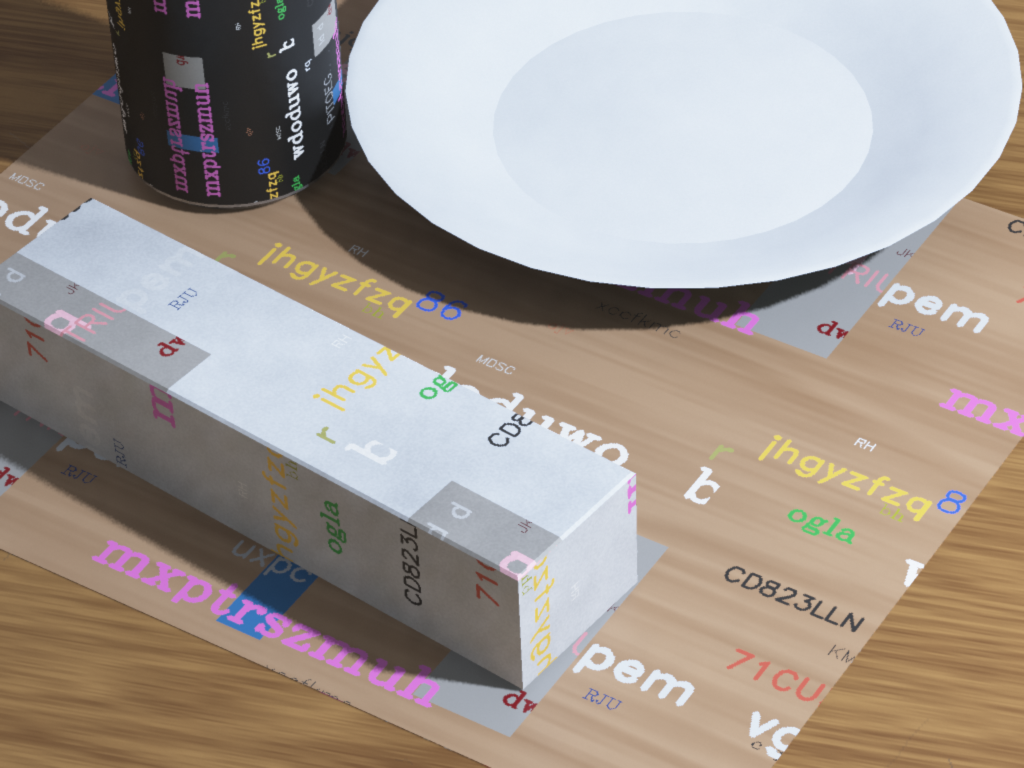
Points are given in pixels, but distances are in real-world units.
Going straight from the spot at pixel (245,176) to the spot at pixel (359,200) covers 0.036 metres.
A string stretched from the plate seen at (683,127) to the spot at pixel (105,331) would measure 0.207 metres.
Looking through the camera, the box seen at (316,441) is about 0.921 metres away.
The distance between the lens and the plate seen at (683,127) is 1.073 metres.
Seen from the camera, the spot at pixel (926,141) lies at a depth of 1.052 metres.
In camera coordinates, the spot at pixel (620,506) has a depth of 0.910 metres.
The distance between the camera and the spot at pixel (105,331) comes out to 0.956 metres.
